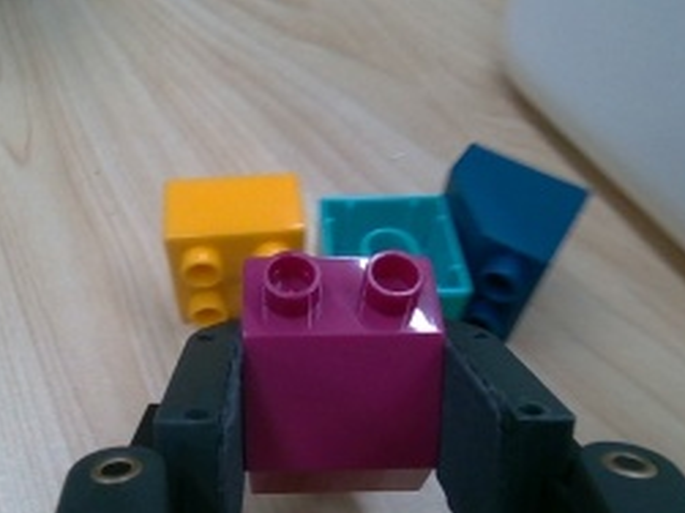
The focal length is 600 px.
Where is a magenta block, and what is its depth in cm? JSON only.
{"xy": [339, 369], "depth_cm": 8.4}
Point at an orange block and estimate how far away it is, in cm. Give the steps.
Location: (233, 244)
Edges: (168, 253), (304, 246)
Size in the image = √((304 − 168)² + (253 − 246)²) = 136 px
Actual size ≈ 3.1 cm
Depth = focal length × actual size / size in the image = 600 × 3.1 / 136 = 13.7 cm
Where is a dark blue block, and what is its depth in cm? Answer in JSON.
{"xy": [514, 222], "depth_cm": 13.3}
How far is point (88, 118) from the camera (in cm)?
20.3
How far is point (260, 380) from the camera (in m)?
0.085
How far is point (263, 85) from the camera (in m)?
0.216
